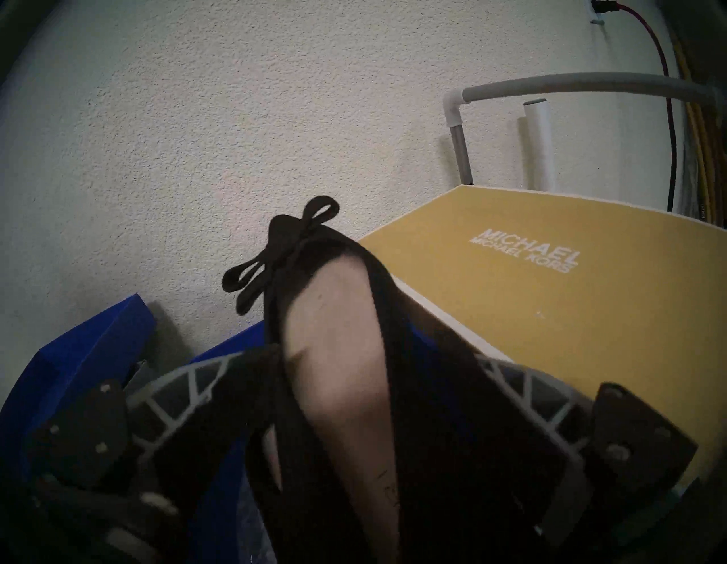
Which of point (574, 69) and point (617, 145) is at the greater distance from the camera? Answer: Point (617, 145).
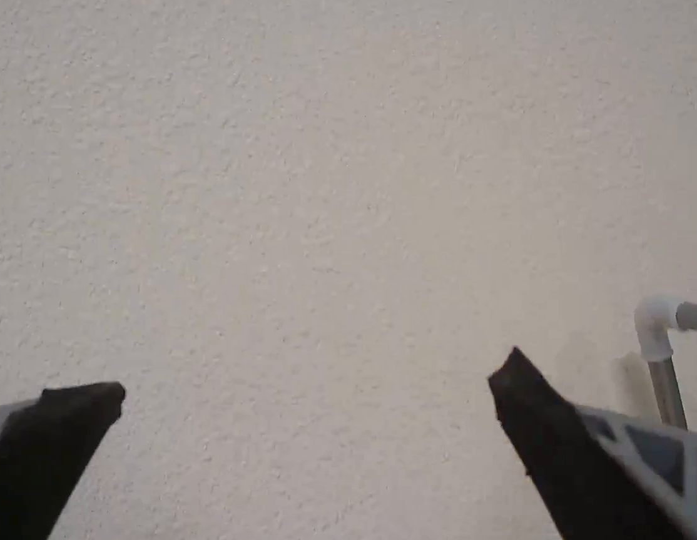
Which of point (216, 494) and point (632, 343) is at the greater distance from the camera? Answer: Point (632, 343).
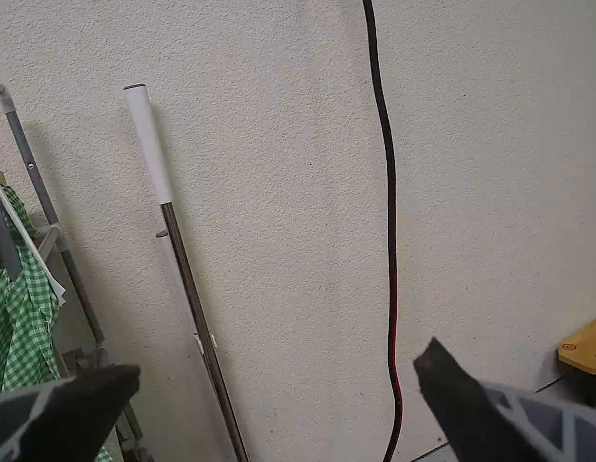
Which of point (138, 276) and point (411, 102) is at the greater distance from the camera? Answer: Point (411, 102).
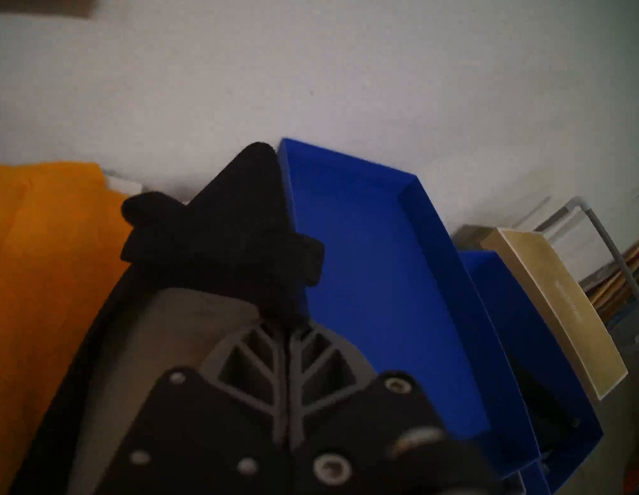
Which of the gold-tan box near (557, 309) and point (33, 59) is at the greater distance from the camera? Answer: The gold-tan box near (557, 309).
